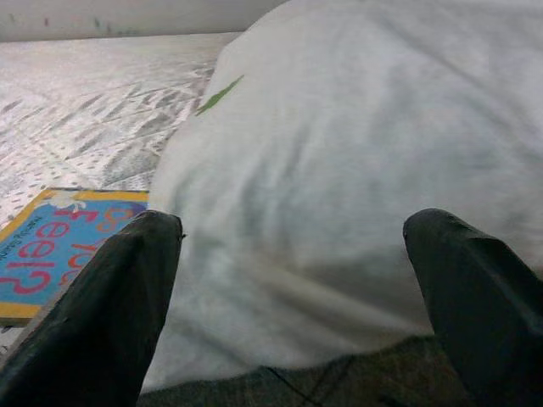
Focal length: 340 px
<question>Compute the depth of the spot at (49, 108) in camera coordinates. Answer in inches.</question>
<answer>Roughly 24.8 in from the viewpoint.</answer>
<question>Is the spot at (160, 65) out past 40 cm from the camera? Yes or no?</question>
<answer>Yes</answer>
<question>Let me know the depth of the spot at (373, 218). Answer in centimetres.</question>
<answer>That's 16.3 cm.</answer>
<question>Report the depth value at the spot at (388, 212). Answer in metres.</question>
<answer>That's 0.162 m.</answer>
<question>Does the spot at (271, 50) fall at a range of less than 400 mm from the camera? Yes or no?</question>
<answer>Yes</answer>
